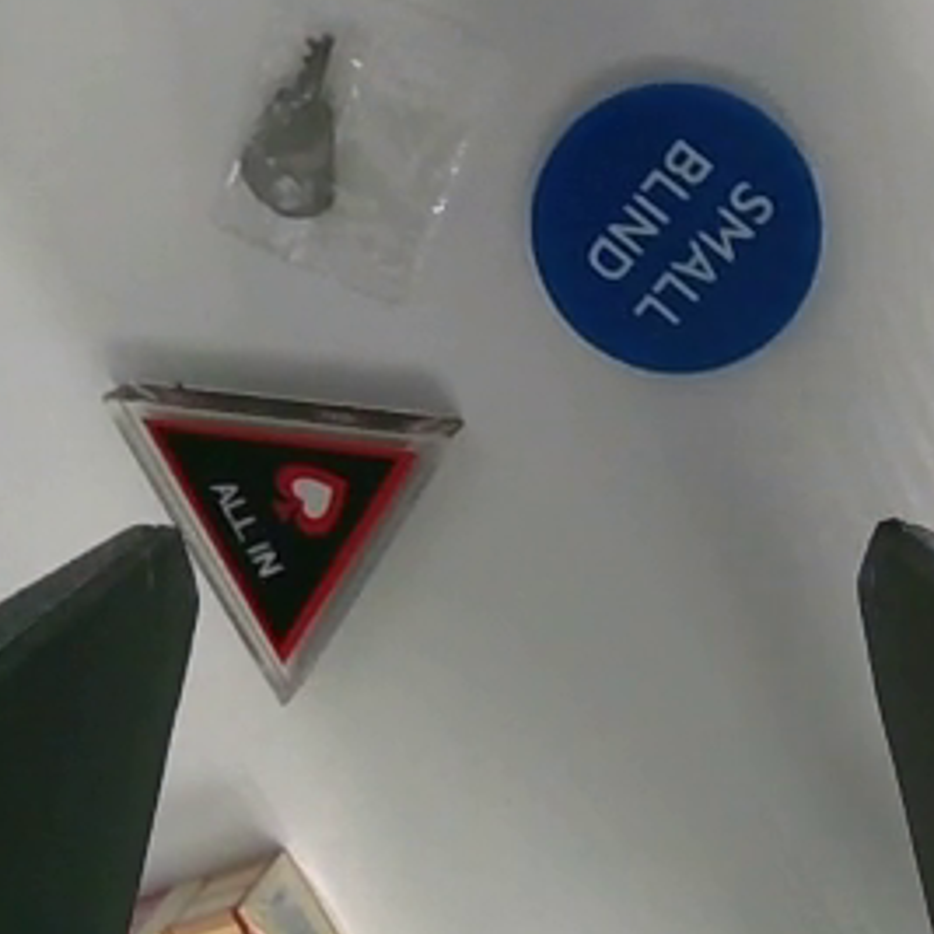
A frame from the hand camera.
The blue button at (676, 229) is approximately 4.8cm in width.
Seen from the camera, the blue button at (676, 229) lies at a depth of 22.7cm.
